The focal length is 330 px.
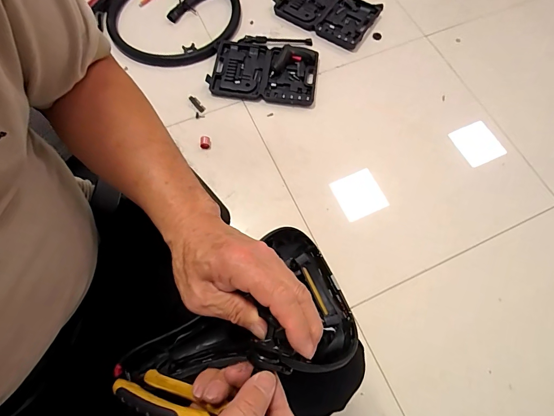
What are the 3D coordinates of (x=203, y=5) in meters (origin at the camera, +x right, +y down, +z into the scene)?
(-0.300, -0.830, 1.370)

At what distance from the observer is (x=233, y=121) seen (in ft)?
3.88

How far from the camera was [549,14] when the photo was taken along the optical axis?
1.39m

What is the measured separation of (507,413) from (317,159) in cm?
87.4

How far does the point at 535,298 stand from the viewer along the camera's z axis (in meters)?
0.97

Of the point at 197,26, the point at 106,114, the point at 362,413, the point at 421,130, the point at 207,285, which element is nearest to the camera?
the point at 207,285

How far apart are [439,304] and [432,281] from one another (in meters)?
0.07

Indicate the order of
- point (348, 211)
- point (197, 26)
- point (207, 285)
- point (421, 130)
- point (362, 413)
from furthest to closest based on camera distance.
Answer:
1. point (197, 26)
2. point (421, 130)
3. point (348, 211)
4. point (362, 413)
5. point (207, 285)

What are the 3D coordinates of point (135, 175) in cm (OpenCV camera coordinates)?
(-13.5, -3.1, 31.8)

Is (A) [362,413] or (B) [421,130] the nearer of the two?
(A) [362,413]

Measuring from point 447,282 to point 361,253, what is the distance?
0.26 metres

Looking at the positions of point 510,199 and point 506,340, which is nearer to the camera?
point 506,340

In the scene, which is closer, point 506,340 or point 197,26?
point 506,340

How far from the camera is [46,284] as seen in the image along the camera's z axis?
0.29 m

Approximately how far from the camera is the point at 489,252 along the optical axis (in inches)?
40.72

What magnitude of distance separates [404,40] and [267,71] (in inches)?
22.33

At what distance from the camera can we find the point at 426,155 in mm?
1154

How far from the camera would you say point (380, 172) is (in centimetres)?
110.8

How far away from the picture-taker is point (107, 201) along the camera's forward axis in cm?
47.5

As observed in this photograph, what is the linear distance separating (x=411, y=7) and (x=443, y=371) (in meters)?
1.36

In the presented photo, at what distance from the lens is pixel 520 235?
1.05 meters

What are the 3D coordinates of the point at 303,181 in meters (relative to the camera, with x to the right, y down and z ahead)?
(0.087, -0.085, 1.089)

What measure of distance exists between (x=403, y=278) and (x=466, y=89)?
779mm
